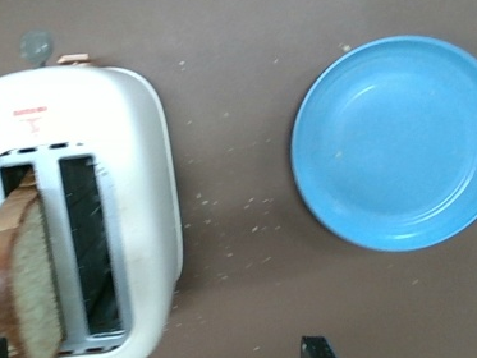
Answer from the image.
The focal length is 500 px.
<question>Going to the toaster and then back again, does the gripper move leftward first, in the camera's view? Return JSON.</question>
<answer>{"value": "yes"}</answer>
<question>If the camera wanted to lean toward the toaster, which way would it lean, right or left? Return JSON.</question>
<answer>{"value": "left"}</answer>
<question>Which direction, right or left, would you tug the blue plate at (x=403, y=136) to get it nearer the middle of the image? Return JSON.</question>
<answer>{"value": "left"}</answer>
